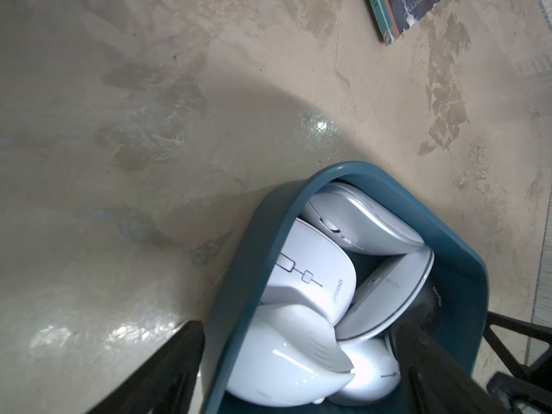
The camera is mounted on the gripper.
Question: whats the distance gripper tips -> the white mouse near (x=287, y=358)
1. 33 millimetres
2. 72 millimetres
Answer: 1

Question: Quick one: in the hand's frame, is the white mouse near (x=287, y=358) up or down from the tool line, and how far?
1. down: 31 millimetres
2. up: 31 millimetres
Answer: 1

